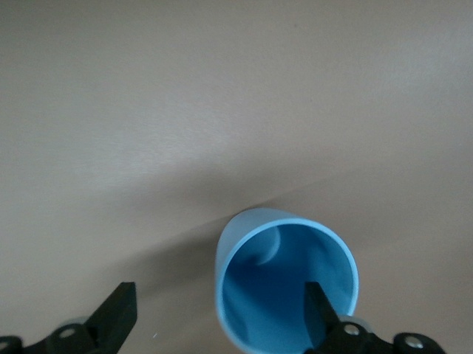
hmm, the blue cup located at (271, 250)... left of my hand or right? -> Right.
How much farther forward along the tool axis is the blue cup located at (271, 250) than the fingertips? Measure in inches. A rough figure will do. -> 4 inches.
